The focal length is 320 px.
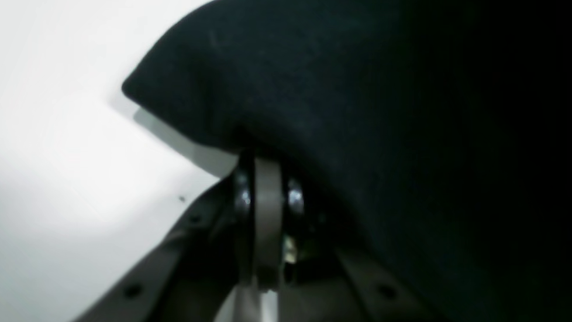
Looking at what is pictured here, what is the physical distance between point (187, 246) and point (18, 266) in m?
0.08

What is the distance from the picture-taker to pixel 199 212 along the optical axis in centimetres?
8.6

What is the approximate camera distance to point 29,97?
0.362 ft

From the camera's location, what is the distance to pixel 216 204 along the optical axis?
9.0 cm

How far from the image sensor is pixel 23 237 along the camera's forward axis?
0.10 metres

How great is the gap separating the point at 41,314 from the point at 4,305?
0.043 ft

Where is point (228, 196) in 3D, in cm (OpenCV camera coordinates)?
(-1.7, 1.1, 9.3)

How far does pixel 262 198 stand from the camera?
0.09 meters

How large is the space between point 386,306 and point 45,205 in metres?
0.12

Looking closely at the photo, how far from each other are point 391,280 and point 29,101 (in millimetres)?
132

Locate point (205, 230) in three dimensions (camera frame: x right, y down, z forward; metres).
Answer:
(-0.021, 0.018, 0.079)

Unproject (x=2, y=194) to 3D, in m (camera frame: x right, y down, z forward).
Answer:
(-0.101, 0.012, 0.105)

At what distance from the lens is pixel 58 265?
105 mm

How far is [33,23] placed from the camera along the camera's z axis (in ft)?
0.37

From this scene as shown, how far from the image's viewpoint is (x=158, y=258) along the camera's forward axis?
68 millimetres

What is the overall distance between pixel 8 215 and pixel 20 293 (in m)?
0.03

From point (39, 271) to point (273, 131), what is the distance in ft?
0.31

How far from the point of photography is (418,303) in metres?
0.06
